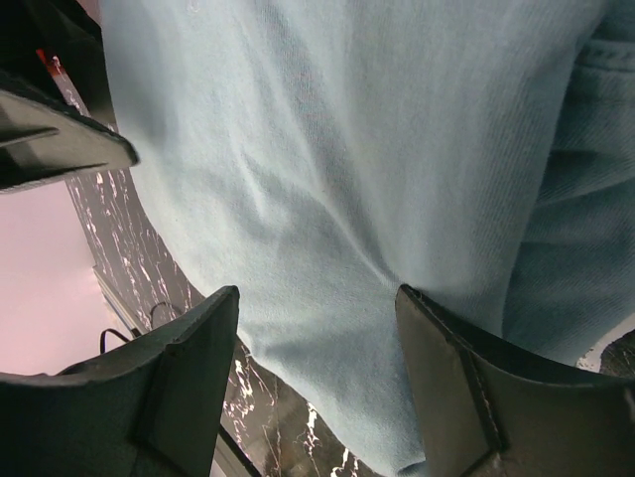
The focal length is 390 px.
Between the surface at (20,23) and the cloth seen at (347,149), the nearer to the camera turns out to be the cloth seen at (347,149).
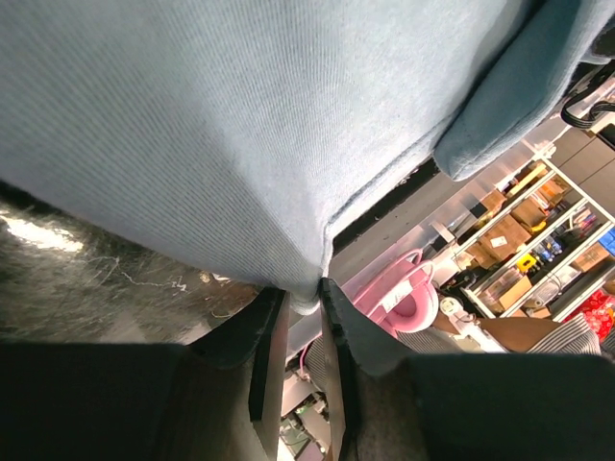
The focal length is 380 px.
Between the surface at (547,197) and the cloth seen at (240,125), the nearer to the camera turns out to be the cloth seen at (240,125).
